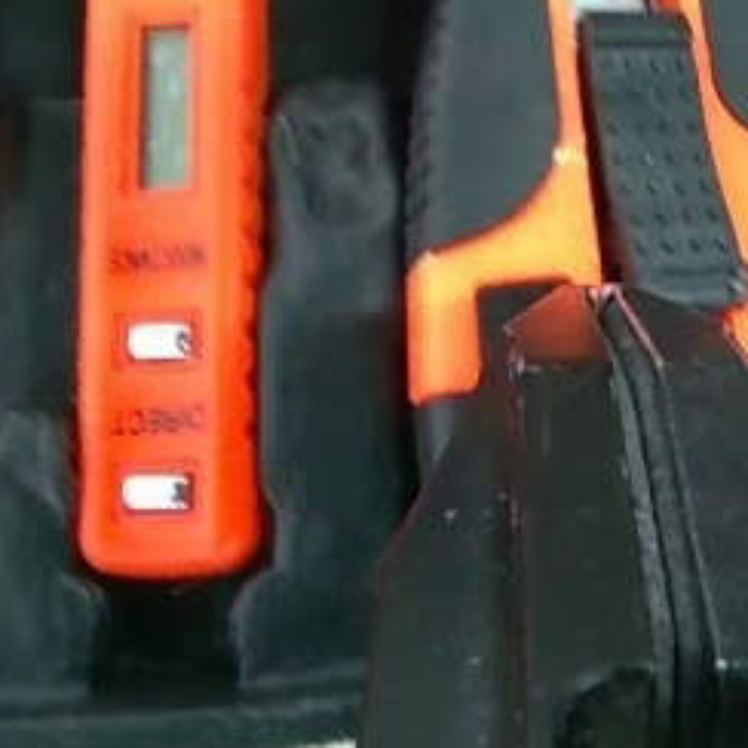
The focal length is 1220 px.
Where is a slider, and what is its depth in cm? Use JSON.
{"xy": [639, 142], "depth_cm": 11.3}
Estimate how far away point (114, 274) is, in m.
0.12
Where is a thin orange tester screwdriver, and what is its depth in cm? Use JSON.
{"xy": [167, 142], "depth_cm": 12.0}
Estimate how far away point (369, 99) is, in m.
0.12
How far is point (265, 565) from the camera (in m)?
0.11
